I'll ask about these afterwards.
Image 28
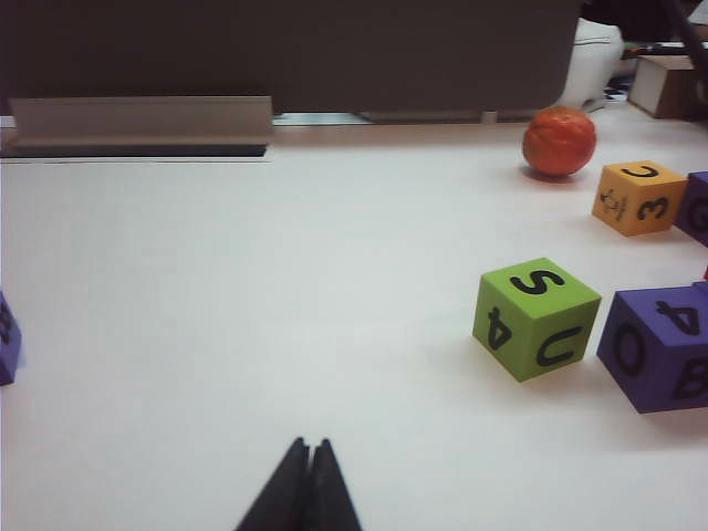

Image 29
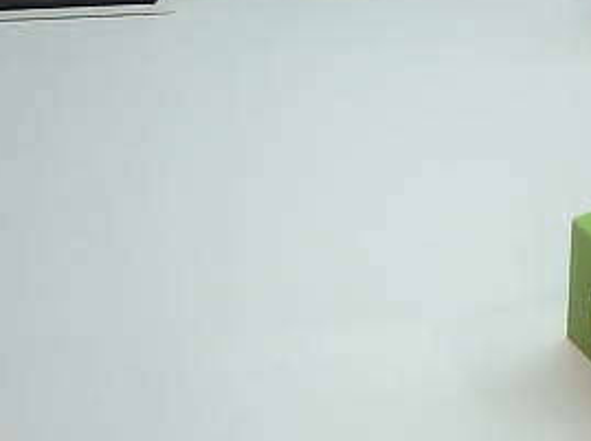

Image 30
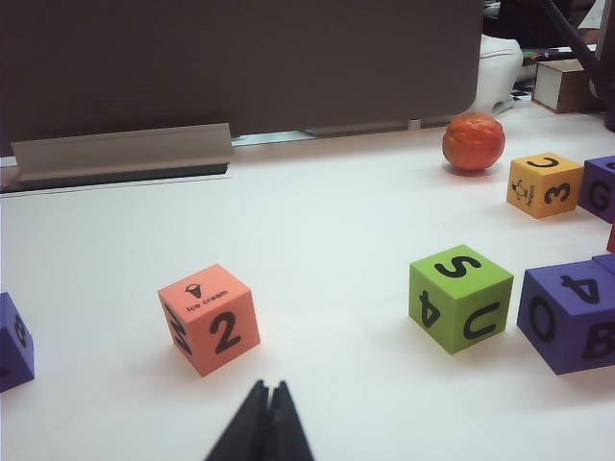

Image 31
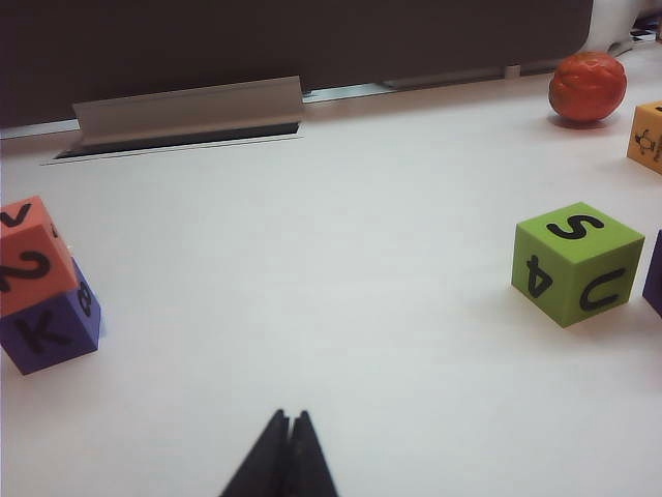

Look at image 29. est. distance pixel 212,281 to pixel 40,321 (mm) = 62
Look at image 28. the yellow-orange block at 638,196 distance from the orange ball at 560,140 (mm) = 123
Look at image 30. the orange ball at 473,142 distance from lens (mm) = 546
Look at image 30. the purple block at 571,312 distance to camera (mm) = 264
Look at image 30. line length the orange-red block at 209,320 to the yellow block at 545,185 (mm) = 358
